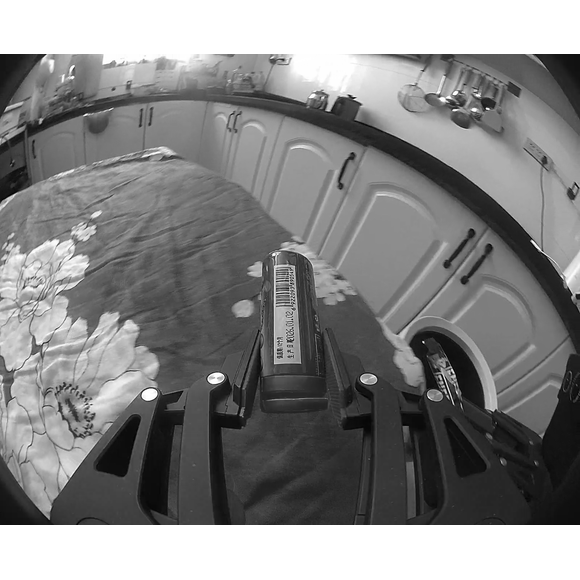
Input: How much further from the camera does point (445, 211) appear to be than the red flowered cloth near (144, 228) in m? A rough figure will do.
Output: 0.22 m more distance.
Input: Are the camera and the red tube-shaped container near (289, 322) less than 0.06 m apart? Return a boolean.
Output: False
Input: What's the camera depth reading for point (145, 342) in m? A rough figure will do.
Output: I'd say 0.14 m.
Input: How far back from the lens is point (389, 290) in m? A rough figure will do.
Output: Depth: 0.63 m.
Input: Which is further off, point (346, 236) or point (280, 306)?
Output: Point (346, 236) lies farther out.
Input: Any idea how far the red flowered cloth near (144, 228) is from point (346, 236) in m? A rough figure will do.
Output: It's about 0.60 m.
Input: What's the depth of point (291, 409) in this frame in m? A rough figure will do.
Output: Somewhere near 0.09 m.
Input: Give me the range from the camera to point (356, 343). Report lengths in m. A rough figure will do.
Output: It's roughly 0.19 m from the lens.
